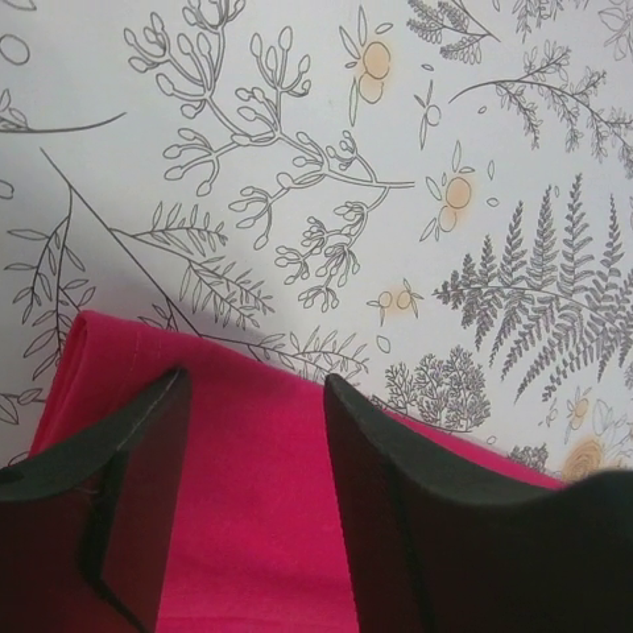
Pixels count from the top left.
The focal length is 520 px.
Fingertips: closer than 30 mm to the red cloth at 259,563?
Nope.

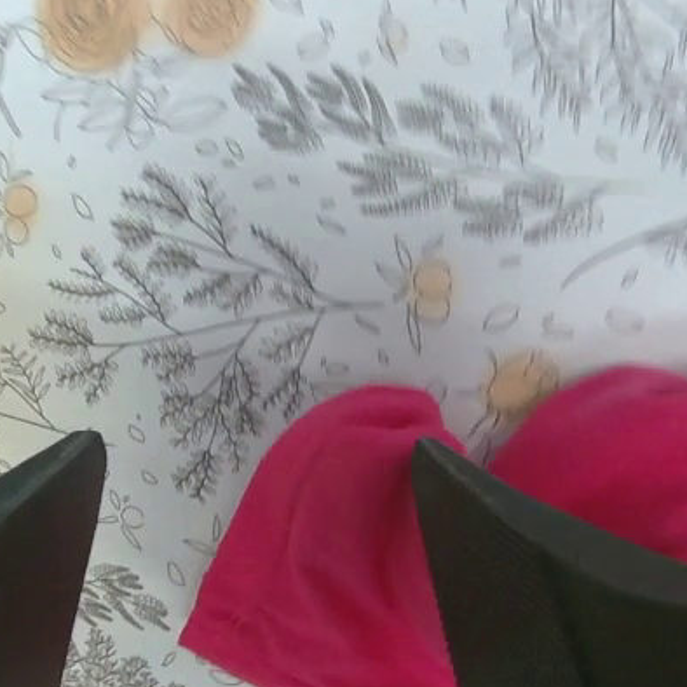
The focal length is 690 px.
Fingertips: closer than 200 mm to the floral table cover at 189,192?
Yep.

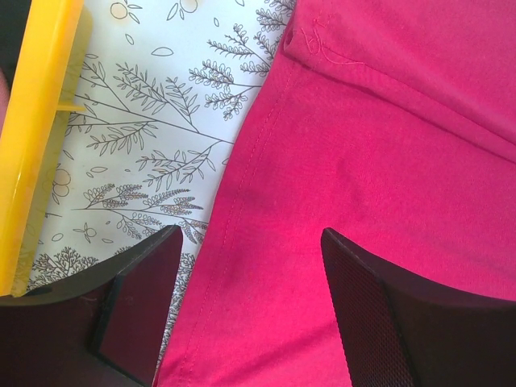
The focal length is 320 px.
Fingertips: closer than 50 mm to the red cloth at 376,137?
Nope.

